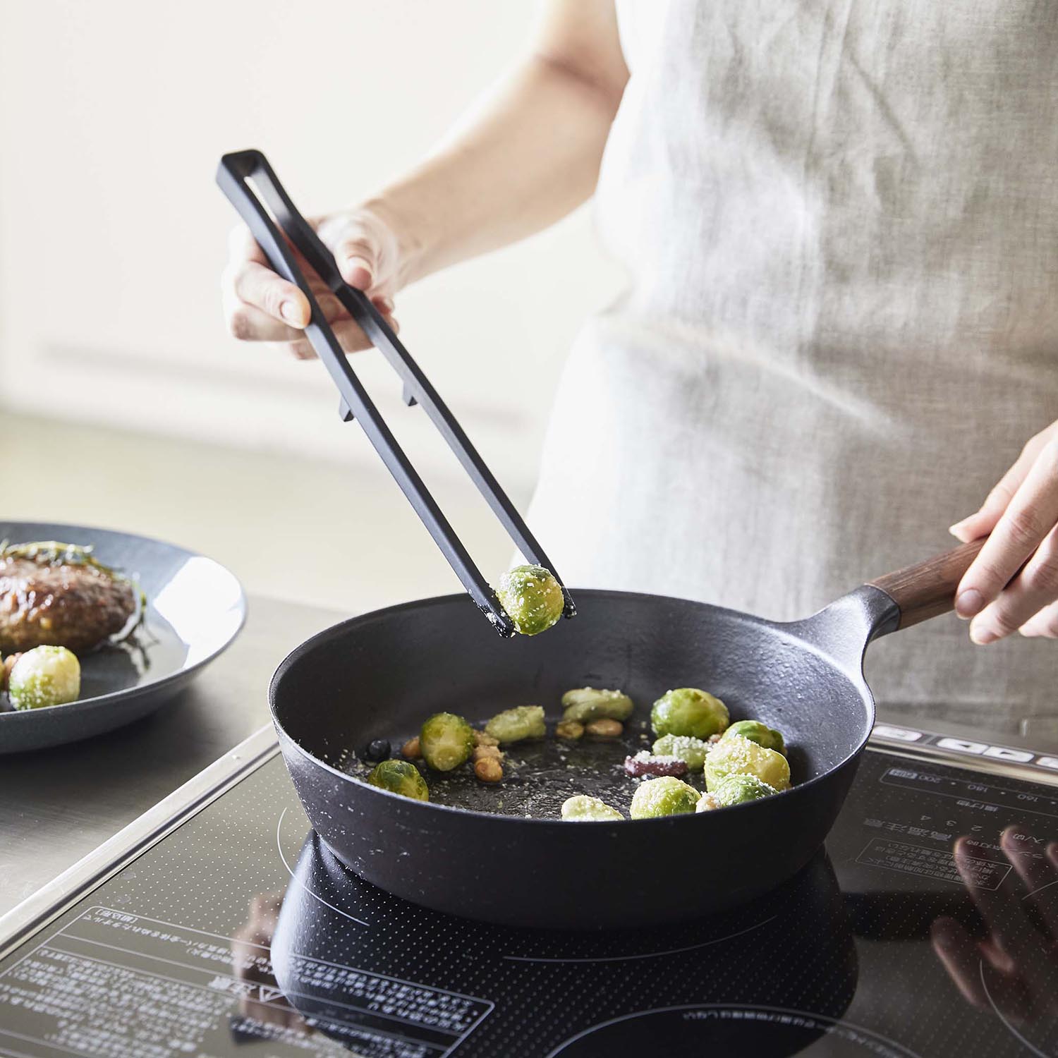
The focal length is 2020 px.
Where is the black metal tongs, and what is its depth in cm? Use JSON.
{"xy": [353, 387], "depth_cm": 80.7}
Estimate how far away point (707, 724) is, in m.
0.862
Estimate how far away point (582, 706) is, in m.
0.886
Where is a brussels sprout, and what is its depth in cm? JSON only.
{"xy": [689, 713], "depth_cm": 86.2}
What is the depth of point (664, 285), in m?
1.041
